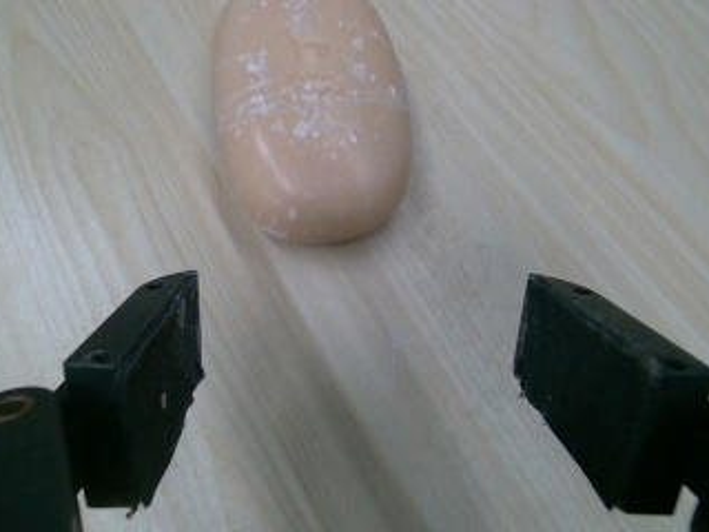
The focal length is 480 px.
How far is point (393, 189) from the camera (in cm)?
13.5
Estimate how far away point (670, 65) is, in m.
0.170
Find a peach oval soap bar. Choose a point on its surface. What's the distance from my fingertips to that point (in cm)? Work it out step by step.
Where the fingertips would meet: pixel (349, 293), depth ≈ 11.2 cm
Peach oval soap bar: pixel (311, 105), depth ≈ 13.4 cm
Forward = object depth − fingertip depth = 13.4 − 11.2 = 2.2 cm
Right of the fingertips ≈ -0.9 cm
Down from the fingertips ≈ -5.1 cm
Straight-line distance = √(forward² + right² + down²) = √(2.2² + (-0.9)² + (-5.1)²) = 5.6 cm
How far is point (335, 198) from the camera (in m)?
0.130
